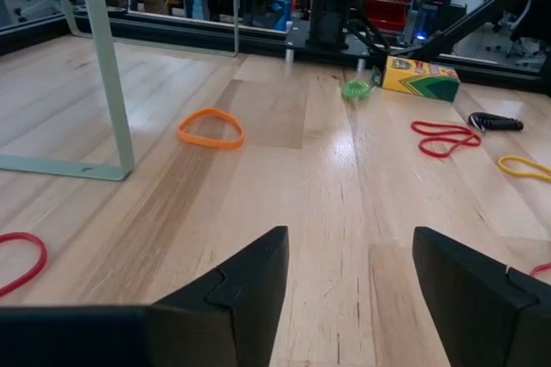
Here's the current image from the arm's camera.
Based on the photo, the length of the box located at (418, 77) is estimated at 9.7 cm.
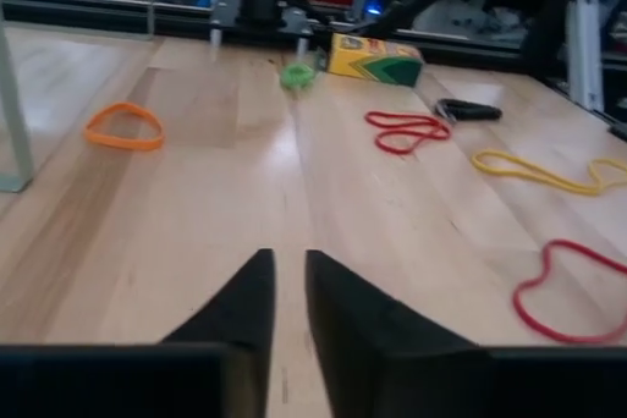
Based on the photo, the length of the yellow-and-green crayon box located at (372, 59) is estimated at 9.5 cm.
